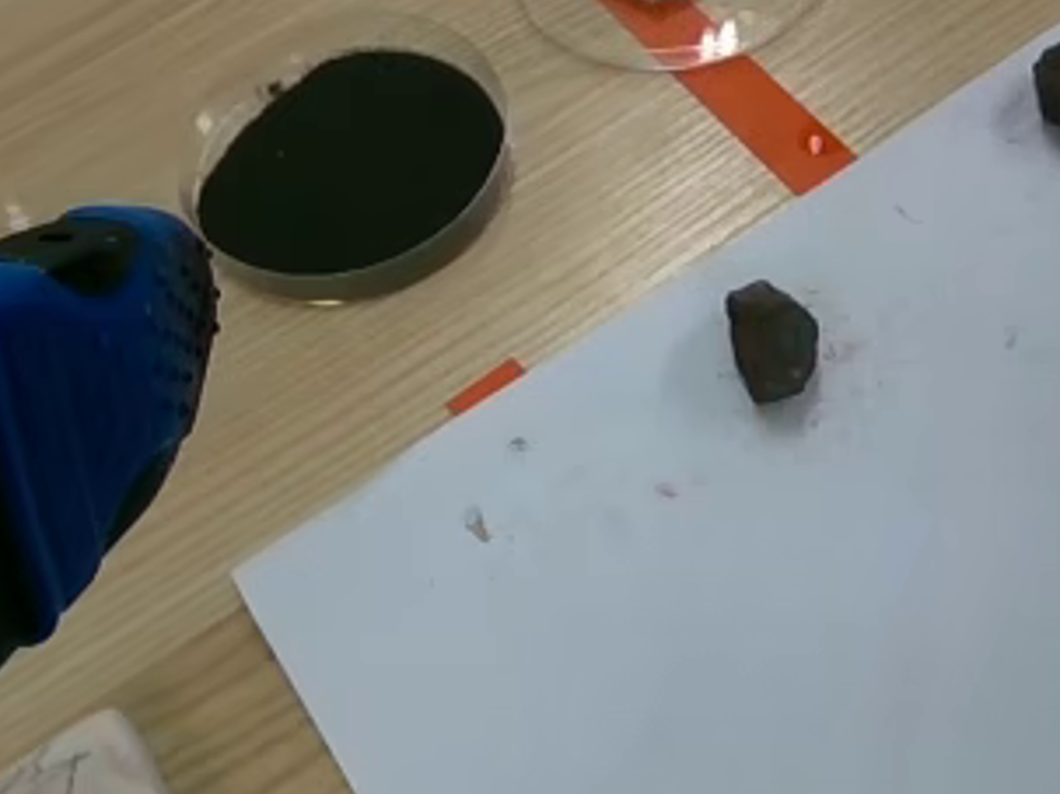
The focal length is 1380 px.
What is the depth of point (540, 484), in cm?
31.2
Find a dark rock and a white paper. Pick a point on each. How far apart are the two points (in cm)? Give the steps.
Dark rock: at (774, 337), depth ≈ 30.8 cm
White paper: at (953, 627), depth ≈ 28.5 cm
Gap across the image ≈ 6.9 cm
Depth gap = 30.8 − 28.5 = 2.3 cm
Straight-line distance = √(gap across the image² + depth gap²) = √(6.9² + 2.3²) = 7.3 cm
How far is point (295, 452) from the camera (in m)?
0.32
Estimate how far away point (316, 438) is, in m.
0.33
